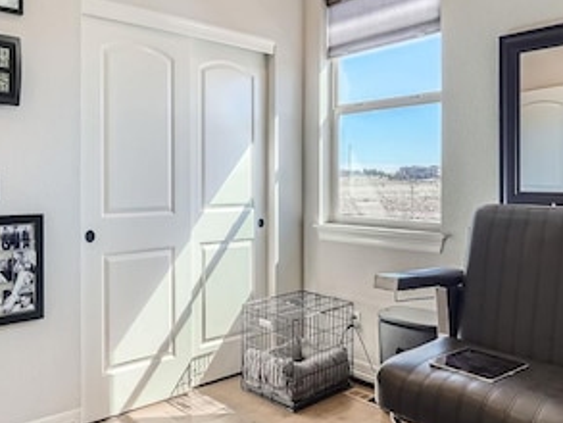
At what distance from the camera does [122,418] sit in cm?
272

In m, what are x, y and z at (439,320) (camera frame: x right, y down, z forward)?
(0.54, 0.38, 2.07)

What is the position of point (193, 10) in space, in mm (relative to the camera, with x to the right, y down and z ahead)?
(-508, -1131, 2939)

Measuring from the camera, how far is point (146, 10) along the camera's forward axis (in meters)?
2.69

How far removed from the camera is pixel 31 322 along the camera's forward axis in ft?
7.63

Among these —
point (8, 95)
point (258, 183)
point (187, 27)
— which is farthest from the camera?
point (258, 183)

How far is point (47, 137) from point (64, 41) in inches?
18.2

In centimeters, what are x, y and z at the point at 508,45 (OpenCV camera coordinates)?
(105, -80, 275)

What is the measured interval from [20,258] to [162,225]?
2.71 ft

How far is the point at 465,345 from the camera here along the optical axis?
1975 millimetres

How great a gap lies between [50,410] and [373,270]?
1.93 meters

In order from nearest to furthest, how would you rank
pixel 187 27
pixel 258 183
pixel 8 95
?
pixel 8 95 → pixel 187 27 → pixel 258 183

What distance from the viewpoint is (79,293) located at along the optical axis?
8.25 ft

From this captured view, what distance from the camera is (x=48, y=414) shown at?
241cm

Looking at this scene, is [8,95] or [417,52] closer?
[8,95]

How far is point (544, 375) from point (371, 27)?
2.27 metres

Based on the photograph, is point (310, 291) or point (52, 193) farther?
point (310, 291)

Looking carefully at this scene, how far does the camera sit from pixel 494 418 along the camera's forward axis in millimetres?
1524

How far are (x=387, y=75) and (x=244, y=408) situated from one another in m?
2.06

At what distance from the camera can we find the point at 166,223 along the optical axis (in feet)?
9.59

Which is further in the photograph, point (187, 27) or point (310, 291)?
point (310, 291)

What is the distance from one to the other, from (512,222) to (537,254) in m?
0.13

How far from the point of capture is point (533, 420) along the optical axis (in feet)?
4.86
